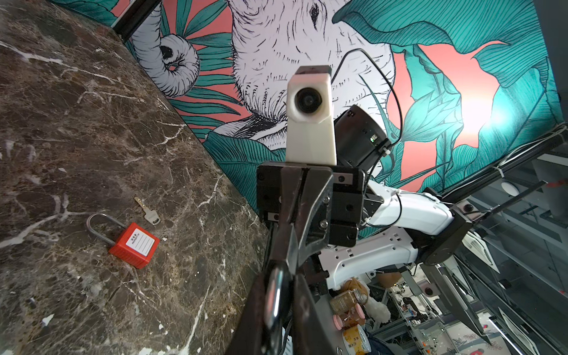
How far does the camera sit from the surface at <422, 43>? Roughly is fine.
57 centimeters

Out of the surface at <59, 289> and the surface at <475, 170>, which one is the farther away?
The surface at <475, 170>

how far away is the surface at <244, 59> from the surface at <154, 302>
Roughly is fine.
60 centimeters

